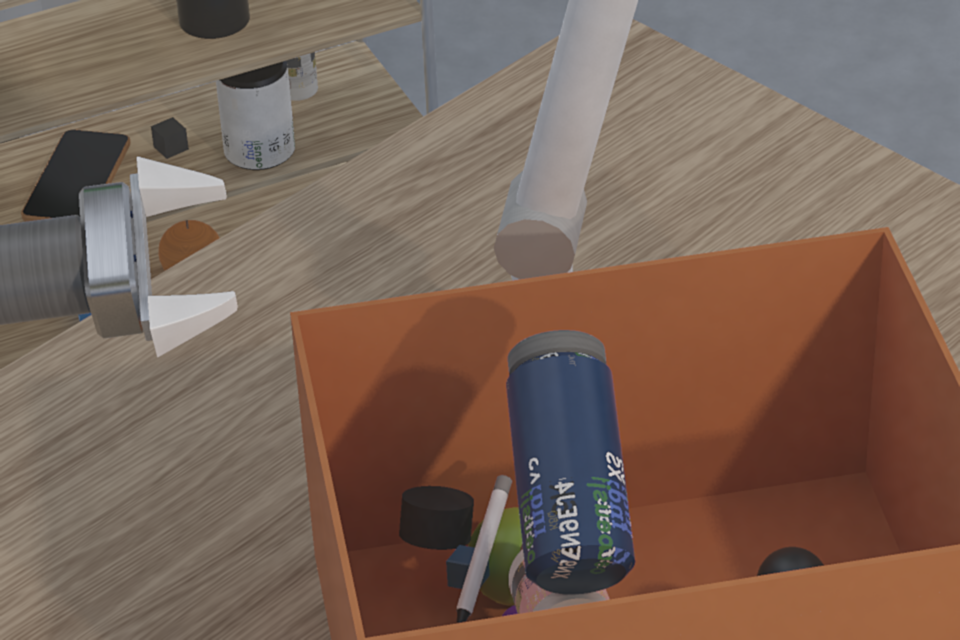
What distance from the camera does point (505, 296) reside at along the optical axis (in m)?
1.78

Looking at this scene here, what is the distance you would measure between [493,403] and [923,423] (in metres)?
0.29

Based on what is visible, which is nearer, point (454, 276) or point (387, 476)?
point (387, 476)

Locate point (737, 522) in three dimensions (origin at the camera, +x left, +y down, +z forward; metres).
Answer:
(-0.180, 0.142, 1.911)

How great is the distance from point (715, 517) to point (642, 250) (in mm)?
309

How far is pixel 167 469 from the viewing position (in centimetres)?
197.8

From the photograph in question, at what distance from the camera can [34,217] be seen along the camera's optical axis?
2.77 m

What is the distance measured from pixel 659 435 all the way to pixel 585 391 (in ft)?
0.80

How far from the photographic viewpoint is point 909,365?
1793 mm

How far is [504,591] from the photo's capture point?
1.82 metres

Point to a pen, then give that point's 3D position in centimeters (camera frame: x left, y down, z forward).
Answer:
[483, 548], at (-0.2, 14.9, 178.4)

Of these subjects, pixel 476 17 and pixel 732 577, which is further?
pixel 476 17

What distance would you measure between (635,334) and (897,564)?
31.3 cm

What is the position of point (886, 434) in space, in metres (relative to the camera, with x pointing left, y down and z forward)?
(-0.279, 0.079, 1.875)

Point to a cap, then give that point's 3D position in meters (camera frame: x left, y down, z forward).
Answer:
(436, 517), at (0.029, 0.131, 1.810)

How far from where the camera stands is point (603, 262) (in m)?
2.15

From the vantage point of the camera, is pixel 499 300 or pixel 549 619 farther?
pixel 499 300

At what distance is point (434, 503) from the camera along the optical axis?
182.1 cm

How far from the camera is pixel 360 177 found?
2241 mm
